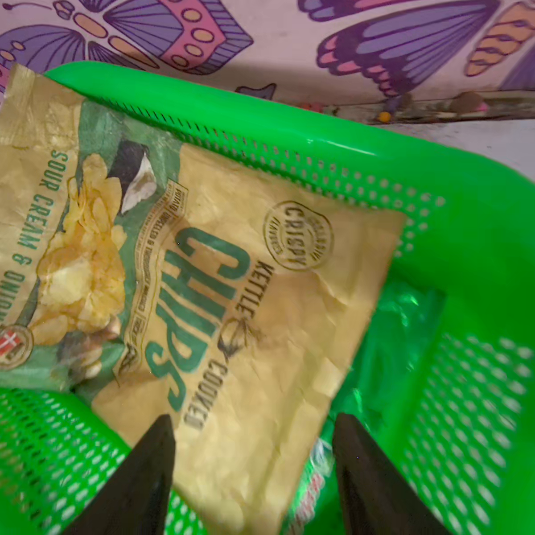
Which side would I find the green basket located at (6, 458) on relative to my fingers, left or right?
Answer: Left
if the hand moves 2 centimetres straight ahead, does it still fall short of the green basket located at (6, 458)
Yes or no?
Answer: Yes
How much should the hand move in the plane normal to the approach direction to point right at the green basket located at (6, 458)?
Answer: Left: 14.5 centimetres; down: 8.4 centimetres
